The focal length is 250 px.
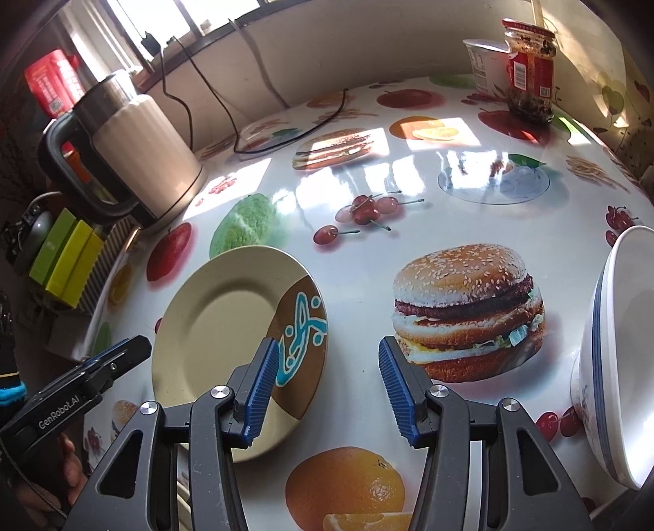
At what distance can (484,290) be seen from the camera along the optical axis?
0.126 meters

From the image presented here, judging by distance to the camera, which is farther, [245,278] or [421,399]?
[245,278]

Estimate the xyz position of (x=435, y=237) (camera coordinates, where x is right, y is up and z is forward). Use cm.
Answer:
(7.2, 2.6, 15.5)

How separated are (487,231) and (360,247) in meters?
0.090

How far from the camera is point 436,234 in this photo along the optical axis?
0.510 feet

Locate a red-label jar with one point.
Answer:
(529,74)

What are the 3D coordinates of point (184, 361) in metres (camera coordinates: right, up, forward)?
(-0.107, -0.063, 0.159)

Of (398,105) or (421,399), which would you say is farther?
(398,105)

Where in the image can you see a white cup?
(484,61)

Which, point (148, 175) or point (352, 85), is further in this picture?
point (352, 85)

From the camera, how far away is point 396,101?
28.1 centimetres

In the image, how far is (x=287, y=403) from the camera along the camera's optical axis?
0.373 ft

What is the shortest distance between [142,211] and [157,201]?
0.027 metres

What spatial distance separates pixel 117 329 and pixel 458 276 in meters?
0.355

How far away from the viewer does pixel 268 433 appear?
0.352 ft

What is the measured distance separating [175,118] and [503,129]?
57.0 centimetres

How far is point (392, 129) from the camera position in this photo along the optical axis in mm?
239

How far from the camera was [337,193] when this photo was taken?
20.6 cm

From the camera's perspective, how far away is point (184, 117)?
0.382 m
